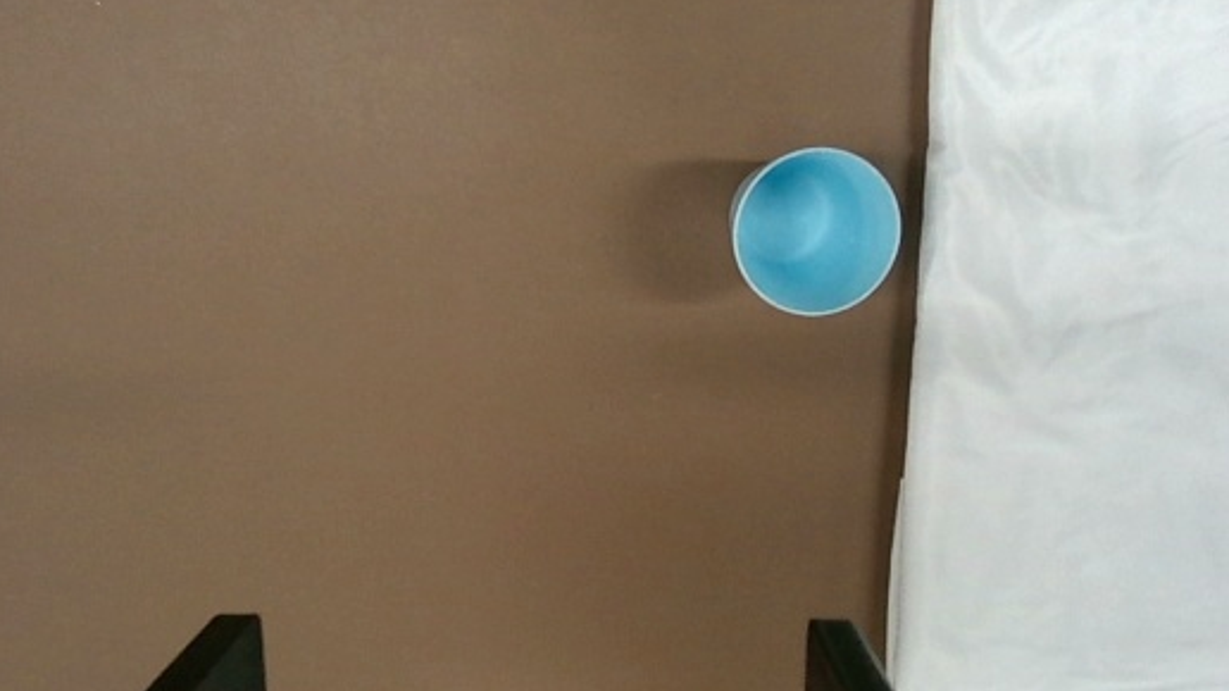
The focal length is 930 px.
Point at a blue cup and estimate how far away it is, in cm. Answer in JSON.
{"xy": [813, 232], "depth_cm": 49.7}
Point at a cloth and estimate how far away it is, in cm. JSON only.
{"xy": [1134, 344], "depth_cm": 50.6}
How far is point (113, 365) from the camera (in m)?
0.52
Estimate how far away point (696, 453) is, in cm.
53.2
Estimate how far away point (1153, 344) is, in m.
0.51
